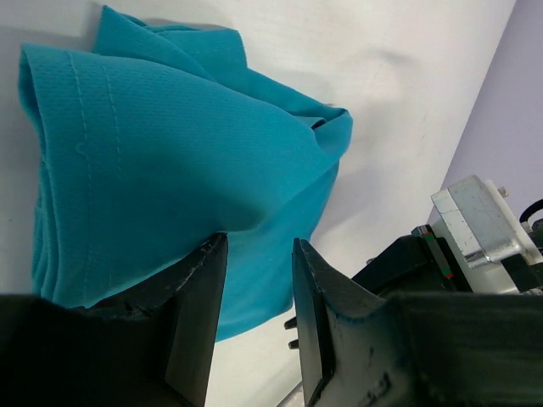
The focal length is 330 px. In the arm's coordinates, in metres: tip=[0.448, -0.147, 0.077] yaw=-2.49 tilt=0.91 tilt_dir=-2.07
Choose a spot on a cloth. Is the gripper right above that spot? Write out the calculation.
Cloth: pixel (172, 146)
Where the gripper would land: (238, 231)
Offset right in the image ≈ -0.026 m
Offset up in the image ≈ 0.050 m
Image right, in the arm's axes = (cos(yaw), sin(yaw)) = (cos(-2.49), sin(-2.49)) = (-0.795, -0.606)
Image up, in the arm's axes = (-sin(yaw), cos(yaw)) = (0.606, -0.795)
Move = offset right × image right + offset up × image up = -0.026 × (-0.795, -0.606) + 0.050 × (0.606, -0.795) = (0.051, -0.024) m
Target = tip + move = (0.448, -0.147) + (0.051, -0.024) = (0.499, -0.171) m
Distance to move = √(0.051² + (-0.024)²) = 0.056 m
Lined up (within 0.02 m)? 0.056 ≥ 0.02, so no
